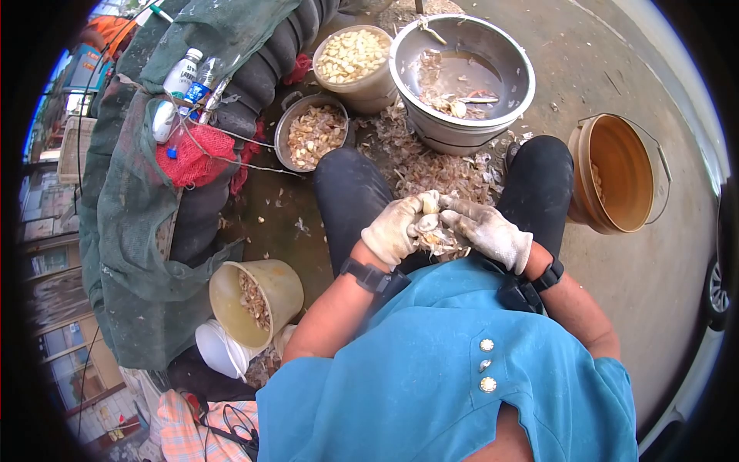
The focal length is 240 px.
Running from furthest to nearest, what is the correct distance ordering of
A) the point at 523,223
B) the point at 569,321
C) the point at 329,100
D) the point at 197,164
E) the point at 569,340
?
the point at 329,100 → the point at 197,164 → the point at 523,223 → the point at 569,321 → the point at 569,340

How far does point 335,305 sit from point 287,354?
11.1cm

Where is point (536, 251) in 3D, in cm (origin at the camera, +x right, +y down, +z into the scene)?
(20.5, 2.1, 25.4)

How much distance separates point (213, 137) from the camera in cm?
35.9

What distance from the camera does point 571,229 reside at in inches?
26.39

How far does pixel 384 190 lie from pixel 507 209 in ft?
0.75

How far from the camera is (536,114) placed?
2.114 feet

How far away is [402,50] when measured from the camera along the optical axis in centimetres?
40.6

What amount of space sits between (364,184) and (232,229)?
0.88 meters

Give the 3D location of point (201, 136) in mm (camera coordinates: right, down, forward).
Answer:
(-348, -197, 340)

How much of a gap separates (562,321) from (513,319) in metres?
0.10

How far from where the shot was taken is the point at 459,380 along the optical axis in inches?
6.79

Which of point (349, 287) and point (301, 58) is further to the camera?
point (301, 58)

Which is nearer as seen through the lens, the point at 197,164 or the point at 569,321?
the point at 569,321

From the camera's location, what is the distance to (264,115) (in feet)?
2.92

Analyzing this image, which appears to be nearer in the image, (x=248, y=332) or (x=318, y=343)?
(x=318, y=343)

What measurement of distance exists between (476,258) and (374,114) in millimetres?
668

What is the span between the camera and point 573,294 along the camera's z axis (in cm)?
22.2

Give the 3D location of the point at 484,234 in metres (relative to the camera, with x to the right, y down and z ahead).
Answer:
(0.135, -0.002, 0.278)

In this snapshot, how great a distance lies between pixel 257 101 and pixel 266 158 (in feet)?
1.17

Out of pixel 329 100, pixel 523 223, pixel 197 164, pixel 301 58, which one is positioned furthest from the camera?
pixel 301 58

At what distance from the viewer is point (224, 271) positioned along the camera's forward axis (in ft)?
2.49

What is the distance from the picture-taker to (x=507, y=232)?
0.873ft
